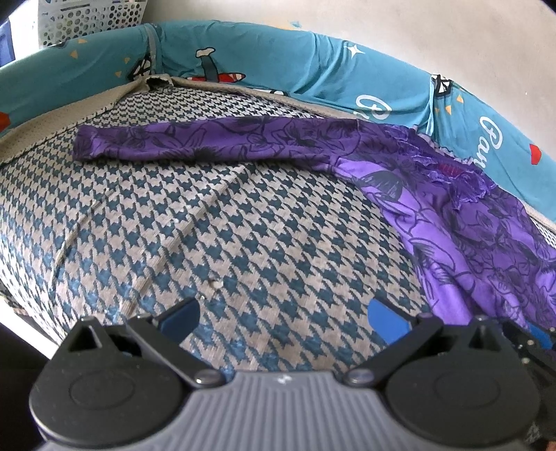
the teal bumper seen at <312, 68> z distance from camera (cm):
46.2
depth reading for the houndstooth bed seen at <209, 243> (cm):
21.7
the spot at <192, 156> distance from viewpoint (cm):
29.0
